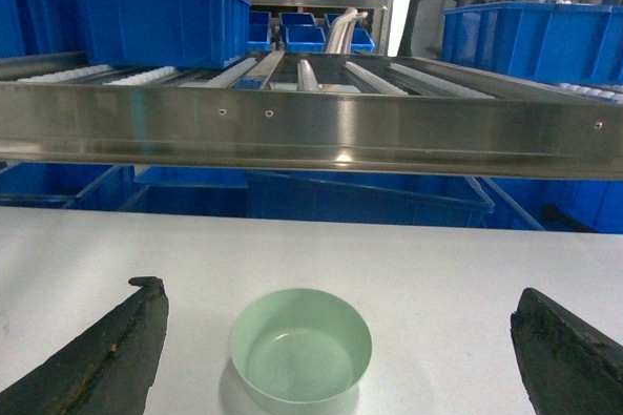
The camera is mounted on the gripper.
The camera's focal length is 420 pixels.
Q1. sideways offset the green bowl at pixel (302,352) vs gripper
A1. Left 1.3 centimeters.

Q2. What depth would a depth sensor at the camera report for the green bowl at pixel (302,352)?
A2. ~40.1 centimeters.

